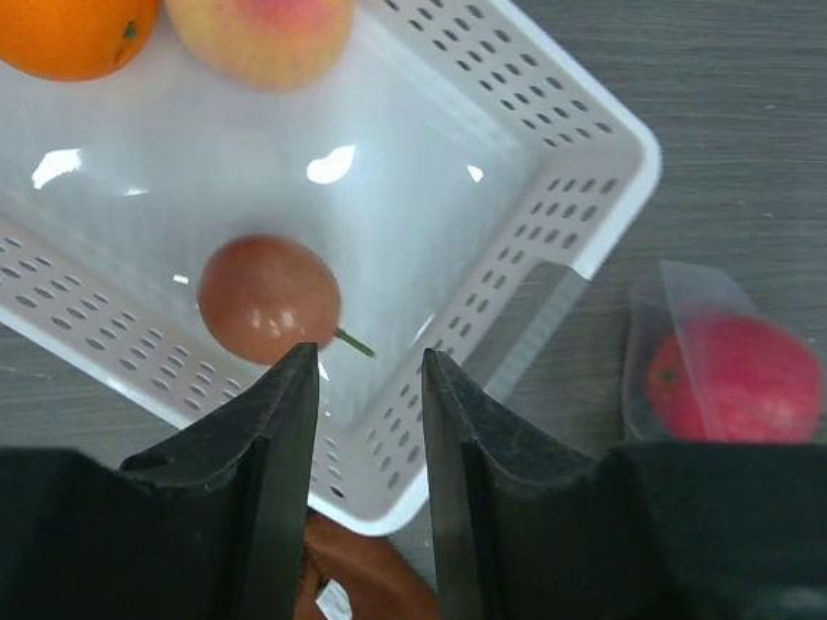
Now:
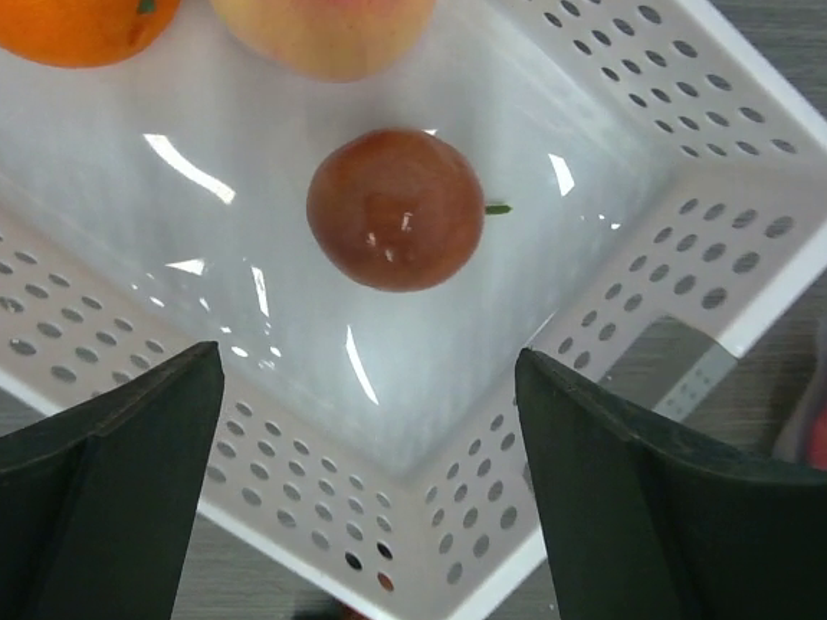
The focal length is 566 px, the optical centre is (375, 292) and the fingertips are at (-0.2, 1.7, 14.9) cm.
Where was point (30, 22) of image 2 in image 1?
[42, 43]
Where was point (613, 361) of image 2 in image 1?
[504, 301]
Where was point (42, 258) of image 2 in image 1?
[24, 243]
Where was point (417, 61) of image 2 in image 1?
[340, 78]
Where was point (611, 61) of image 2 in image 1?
[484, 74]
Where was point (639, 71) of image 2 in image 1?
[504, 80]
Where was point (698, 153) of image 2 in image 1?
[555, 143]
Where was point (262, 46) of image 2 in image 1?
[218, 63]
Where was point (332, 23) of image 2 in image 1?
[274, 43]
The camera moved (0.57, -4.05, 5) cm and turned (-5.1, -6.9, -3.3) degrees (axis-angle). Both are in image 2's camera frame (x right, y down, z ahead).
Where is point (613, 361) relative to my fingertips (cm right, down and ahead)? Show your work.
In image 1: (504, 301)
Lens distortion: small
Corrected for the turn = (504, 301) rotated by (5.1, 6.9, 3.3) degrees = (579, 260)
Shift in y = 260 - 361 = -101 px
Pixels from centre = 260 - 292 = -32 px
Depth = (focal length * move down - pixels from centre * move ahead) / shift = (566 * (-4.05) - (-32) * 5) / (-101) = (-2292.3 - (-160)) / (-101) = -2132.3 / (-101) = 21.1 cm
Right of the camera = (x - centre x) * depth / focal length = (613 - 375) * 21.1 / 566 = 8.9 cm
Down from the camera = (y - centre y) * depth / focal length = (361 - 292) * 21.1 / 566 = 2.6 cm
Offset = (right, down, depth) - fingertips = (8.9, 2.6, 21.1) - (-0.2, 1.7, 14.9) = (9.1, 0.9, 6.2) cm
Between the fingers? no
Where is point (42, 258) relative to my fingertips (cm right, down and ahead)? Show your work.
In image 1: (24, 243)
Lens distortion: small
Corrected for the turn = (24, 243) rotated by (5.1, 6.9, 3.3) degrees = (113, 179)
Shift in y = 179 - 258 = -79 px
Pixels from centre = 179 - 292 = -113 px
Depth = (focal length * move down - pixels from centre * move ahead) / shift = (566 * (-4.05) - (-113) * 5) / (-79) = (-2292.3 - (-565)) / (-79) = -1727.3 / (-79) = 21.9 cm
Right of the camera ≈ -13.1 cm
Down from the camera ≈ -1.4 cm
Offset = (right, down, depth) - fingertips = (-13.1, -1.4, 21.9) - (-0.2, 1.7, 14.9) = (-12.9, -3.1, 7.0) cm
Between the fingers? no
